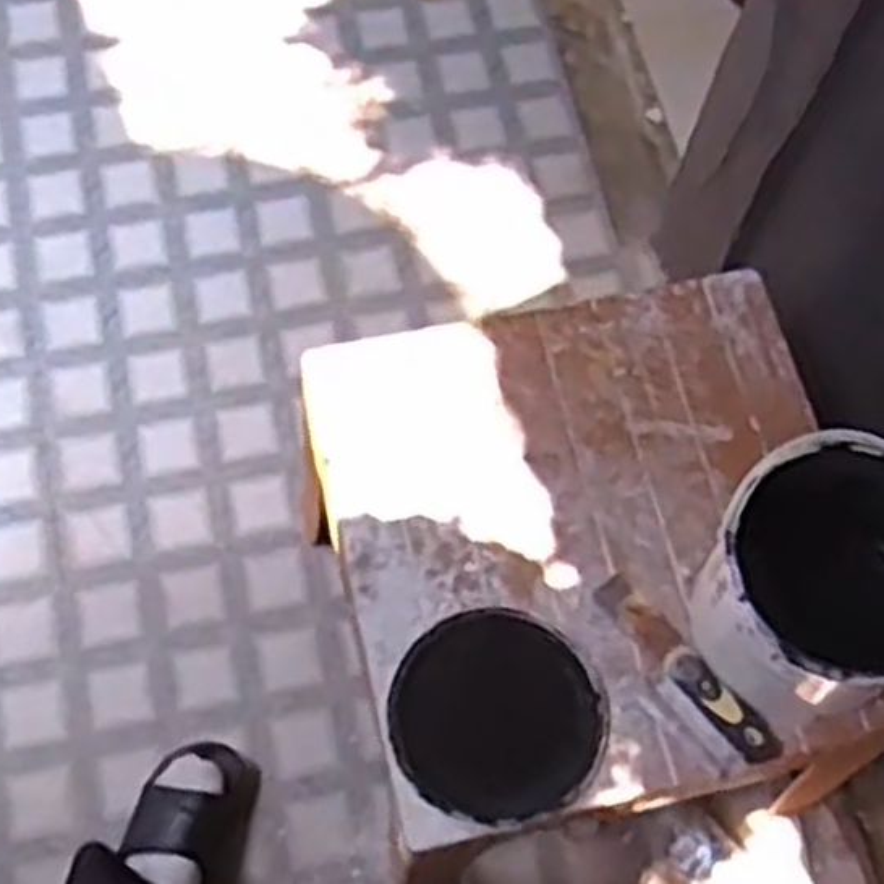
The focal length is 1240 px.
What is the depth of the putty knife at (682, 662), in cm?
105.0
